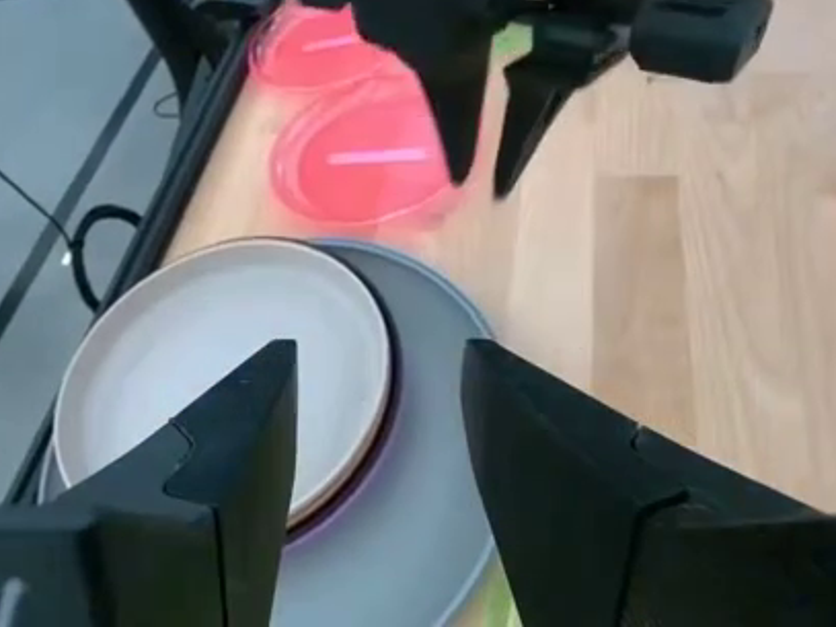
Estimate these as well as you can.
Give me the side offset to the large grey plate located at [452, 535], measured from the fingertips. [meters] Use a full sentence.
Relative to the jaws, the side-to-side position of the large grey plate located at [452, 535] is 0.049 meters to the right.

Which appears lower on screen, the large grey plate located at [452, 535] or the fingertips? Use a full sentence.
The large grey plate located at [452, 535] is lower in the photo.

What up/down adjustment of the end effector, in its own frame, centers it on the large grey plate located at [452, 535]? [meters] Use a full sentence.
For the arm to point straight at the large grey plate located at [452, 535], its up/down shift in the gripper's own frame is 0.168 meters down.

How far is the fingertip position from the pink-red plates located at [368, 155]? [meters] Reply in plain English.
Distance from the fingertips to the pink-red plates located at [368, 155]: 0.404 meters.

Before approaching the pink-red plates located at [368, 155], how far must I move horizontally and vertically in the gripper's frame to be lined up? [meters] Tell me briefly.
Move 0.022 meters to the right and 0.039 meters down.

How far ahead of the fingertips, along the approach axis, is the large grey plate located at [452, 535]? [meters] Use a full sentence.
Depth-wise, along the approach, the large grey plate located at [452, 535] lies in front of the fingers by 0.150 meters.

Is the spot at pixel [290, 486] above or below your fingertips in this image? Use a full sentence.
In the image, the spot at pixel [290, 486] is below the fingertips.

